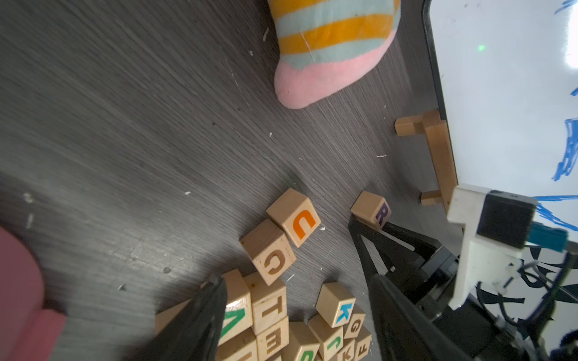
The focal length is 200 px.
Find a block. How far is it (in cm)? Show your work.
Pixel: (292, 212)
Opposite edges: (279, 197), (312, 232)
Apparent span = √((312 - 279)² + (232 - 197)²) = 48 px
Actual span ≈ 3.8 cm
Distance from the camera = focal length × actual span / apparent span = 200 × 3.8 / 48 = 15.8 cm
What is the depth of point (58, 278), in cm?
10.8
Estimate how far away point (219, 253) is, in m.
0.16
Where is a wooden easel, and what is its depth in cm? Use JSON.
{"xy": [426, 123], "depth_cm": 22.1}
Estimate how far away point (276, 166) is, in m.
0.17
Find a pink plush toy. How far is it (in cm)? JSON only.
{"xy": [334, 35], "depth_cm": 10.3}
